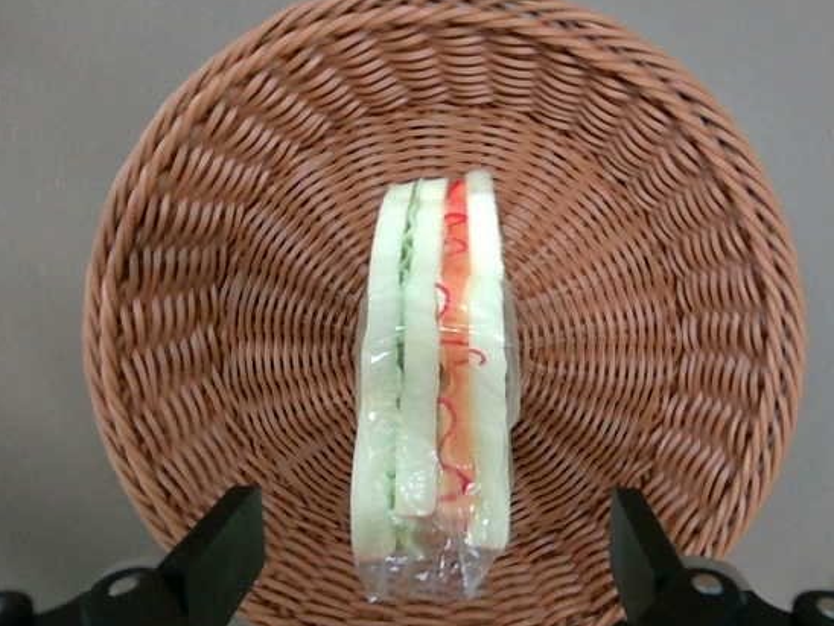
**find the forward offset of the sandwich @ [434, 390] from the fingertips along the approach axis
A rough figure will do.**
Looks like 34 mm.

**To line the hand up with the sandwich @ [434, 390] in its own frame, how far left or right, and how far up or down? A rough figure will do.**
The gripper should go 4 mm to the left and 20 mm up.

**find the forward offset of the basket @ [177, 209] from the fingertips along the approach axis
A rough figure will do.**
Looks like 97 mm.

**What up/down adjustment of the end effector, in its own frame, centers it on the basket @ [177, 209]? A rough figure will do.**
The gripper's vertical error to the basket @ [177, 209], expressed in its own frame, is 79 mm up.

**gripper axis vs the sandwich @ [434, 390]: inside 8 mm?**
No.

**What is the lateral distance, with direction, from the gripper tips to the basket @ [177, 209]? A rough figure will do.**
Around 116 mm to the left.

